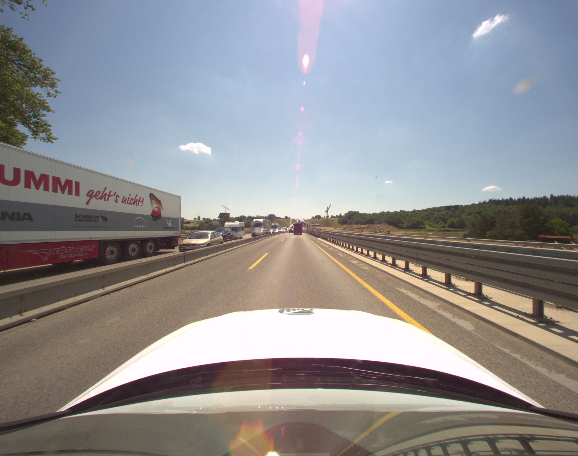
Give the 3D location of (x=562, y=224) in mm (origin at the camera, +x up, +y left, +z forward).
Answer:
(863, -88514, 71036)

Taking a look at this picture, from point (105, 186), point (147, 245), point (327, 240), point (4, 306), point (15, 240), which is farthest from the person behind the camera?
point (327, 240)

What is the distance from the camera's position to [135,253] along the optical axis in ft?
37.0

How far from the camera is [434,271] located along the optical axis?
6976mm

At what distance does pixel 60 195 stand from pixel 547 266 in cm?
1269

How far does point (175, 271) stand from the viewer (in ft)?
25.9

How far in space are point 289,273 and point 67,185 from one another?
8.63 m

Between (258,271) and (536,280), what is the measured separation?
6707 millimetres

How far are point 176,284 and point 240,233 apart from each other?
86.9ft

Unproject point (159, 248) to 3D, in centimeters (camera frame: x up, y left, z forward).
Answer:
(-129, 815, 1318)

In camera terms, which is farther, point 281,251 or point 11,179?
point 281,251

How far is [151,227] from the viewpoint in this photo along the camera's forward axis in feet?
40.4

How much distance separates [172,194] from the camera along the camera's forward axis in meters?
14.5

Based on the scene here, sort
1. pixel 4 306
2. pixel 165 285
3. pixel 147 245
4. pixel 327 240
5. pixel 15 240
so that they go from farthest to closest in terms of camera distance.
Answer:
1. pixel 327 240
2. pixel 147 245
3. pixel 15 240
4. pixel 165 285
5. pixel 4 306

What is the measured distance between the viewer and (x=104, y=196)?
9223 mm

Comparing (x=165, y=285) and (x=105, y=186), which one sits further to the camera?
(x=105, y=186)

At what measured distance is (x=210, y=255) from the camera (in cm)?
1154

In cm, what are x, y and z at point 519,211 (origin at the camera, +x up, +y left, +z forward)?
(552, -8095, 7736)

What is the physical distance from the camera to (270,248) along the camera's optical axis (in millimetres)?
16607

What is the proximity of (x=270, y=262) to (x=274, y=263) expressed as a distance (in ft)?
1.08

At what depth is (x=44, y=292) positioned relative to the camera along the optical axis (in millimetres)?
3944

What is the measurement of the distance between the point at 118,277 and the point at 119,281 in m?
0.14

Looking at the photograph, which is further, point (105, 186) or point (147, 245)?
point (147, 245)
